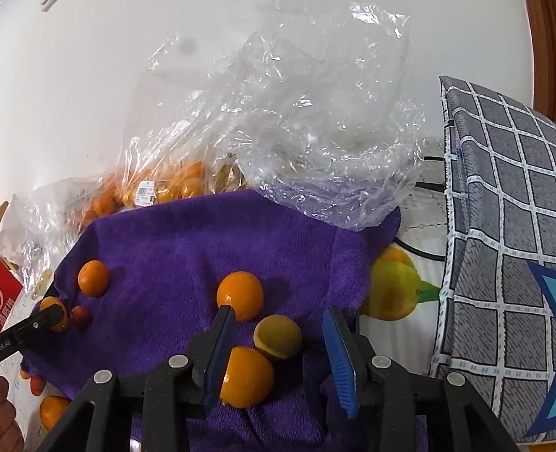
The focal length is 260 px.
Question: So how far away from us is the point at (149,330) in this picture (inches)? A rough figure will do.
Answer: approximately 7 inches

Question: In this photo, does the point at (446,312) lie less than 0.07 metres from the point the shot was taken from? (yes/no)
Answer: no

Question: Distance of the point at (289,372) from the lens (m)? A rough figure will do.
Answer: approximately 0.13 metres

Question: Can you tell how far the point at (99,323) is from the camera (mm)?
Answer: approximately 193 millimetres

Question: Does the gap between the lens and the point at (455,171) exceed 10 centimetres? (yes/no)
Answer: yes

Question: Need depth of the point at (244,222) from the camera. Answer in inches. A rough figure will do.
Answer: approximately 9 inches

